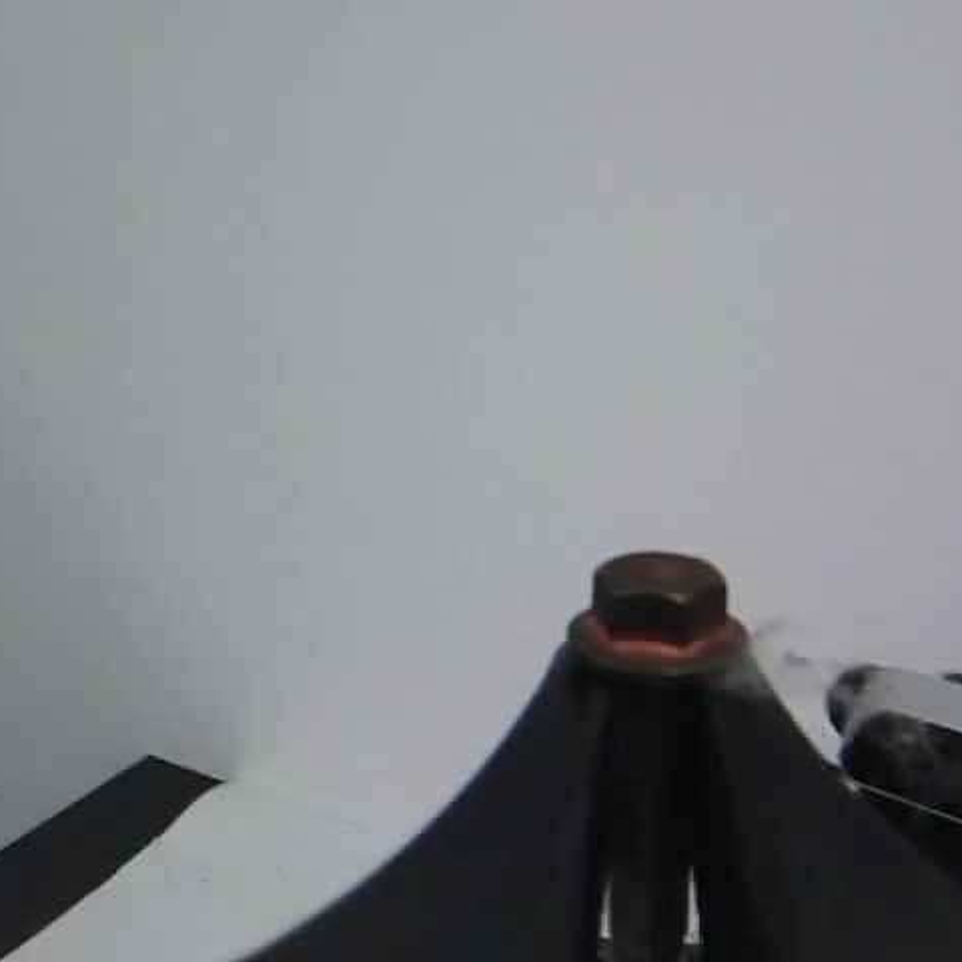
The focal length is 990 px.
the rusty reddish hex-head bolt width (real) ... 0.015 m
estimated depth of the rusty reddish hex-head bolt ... 0.103 m
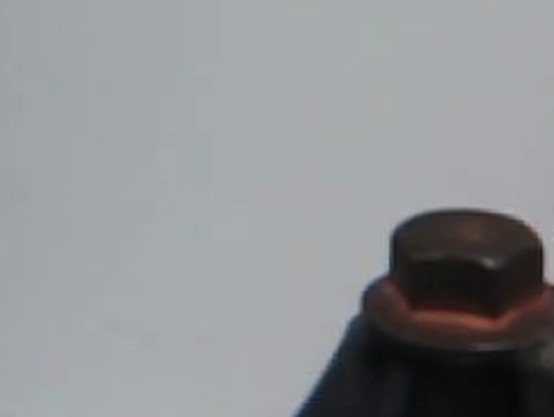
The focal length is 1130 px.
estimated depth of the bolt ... 0.102 m
